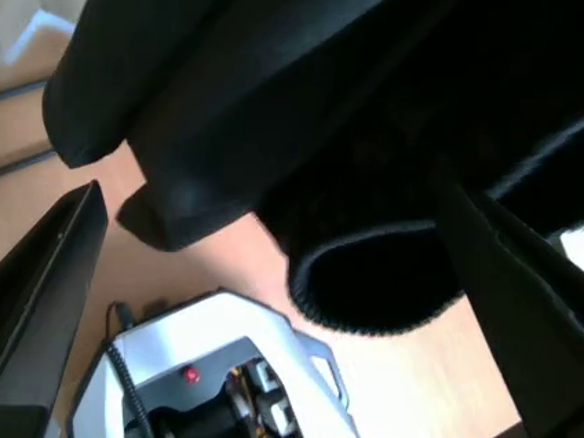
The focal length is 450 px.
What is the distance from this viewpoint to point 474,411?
4.739 ft

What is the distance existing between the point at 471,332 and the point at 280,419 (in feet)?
2.565

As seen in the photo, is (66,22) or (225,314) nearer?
(225,314)

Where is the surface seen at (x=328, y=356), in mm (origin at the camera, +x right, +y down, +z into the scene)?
(76, 303, 1024)

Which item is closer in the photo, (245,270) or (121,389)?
(121,389)

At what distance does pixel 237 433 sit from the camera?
913 mm

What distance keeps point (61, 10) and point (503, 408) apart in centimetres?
167.8

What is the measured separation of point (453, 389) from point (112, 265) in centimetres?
106.3

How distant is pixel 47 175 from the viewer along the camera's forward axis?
1010 mm

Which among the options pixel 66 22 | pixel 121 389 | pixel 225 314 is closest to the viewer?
pixel 121 389

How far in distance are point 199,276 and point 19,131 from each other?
54.7cm

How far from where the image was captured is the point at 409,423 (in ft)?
4.387

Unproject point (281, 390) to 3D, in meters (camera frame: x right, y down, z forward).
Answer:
(-0.026, 0.357, 0.953)

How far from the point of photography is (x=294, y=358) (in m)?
0.956

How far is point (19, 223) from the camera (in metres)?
0.971

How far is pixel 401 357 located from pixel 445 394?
7.47 inches

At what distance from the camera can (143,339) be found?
835mm

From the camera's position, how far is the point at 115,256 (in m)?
1.048

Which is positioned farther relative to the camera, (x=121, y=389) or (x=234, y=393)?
(x=234, y=393)

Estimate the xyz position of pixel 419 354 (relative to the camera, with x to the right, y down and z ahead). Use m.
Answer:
(0.366, 0.398, 1.388)

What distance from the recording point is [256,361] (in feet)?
3.094

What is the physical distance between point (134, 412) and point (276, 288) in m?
0.504

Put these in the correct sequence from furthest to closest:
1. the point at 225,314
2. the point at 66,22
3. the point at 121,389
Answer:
the point at 66,22 > the point at 225,314 > the point at 121,389
